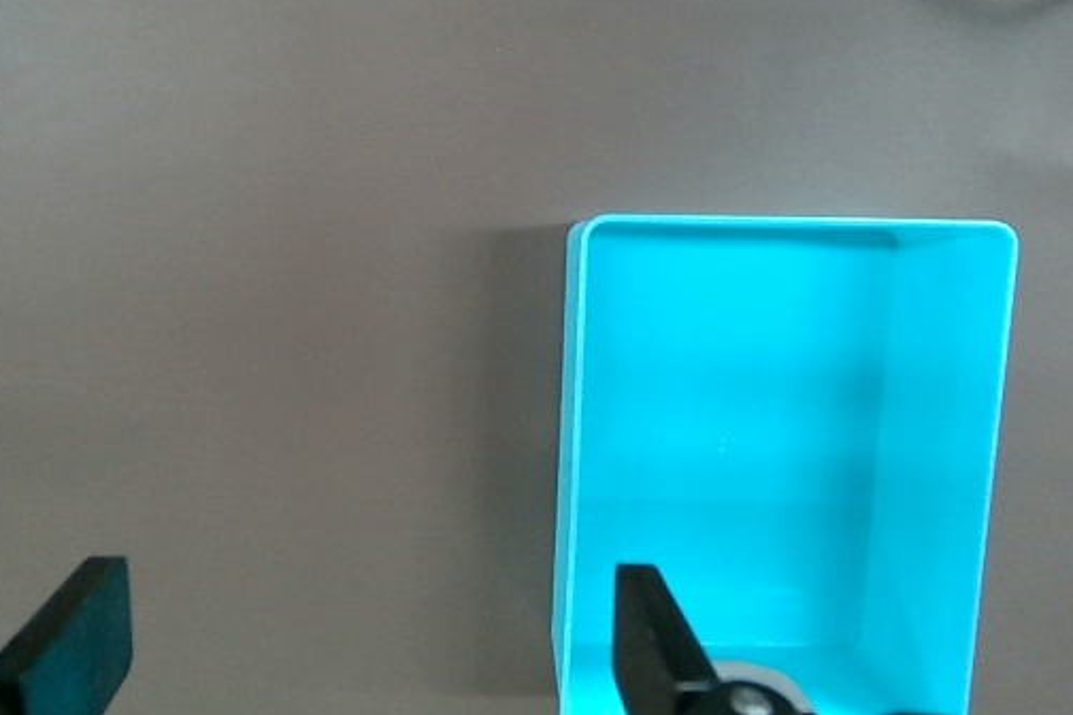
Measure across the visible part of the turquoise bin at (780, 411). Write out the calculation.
Real size ≈ 31.2 cm
Edge pixels: (776, 669), (792, 218)
Apparent size = √((792 - 776)² + (669 - 218)²) = 451 px
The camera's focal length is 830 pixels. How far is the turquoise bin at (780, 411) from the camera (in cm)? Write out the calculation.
Depth = focal length · real size / apparent size = 830 · 31.2 / 451 = 57.4 cm
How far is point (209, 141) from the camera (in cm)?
53.7
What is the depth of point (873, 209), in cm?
54.4
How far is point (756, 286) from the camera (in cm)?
54.8
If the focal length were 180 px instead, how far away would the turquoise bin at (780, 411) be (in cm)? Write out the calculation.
Depth = focal length · real size / apparent size = 180 · 31.2 / 451 = 12.5 cm
